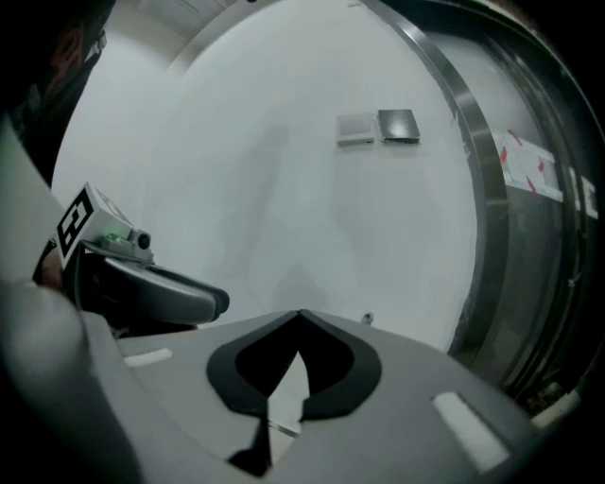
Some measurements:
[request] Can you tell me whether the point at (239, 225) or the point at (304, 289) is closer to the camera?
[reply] The point at (304, 289)
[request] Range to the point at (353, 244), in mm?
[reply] 303 mm
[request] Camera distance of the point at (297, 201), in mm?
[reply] 347 mm
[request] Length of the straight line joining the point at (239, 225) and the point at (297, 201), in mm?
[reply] 190 mm
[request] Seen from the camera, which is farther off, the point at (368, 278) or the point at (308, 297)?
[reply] The point at (308, 297)
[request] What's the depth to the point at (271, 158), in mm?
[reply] 365 mm
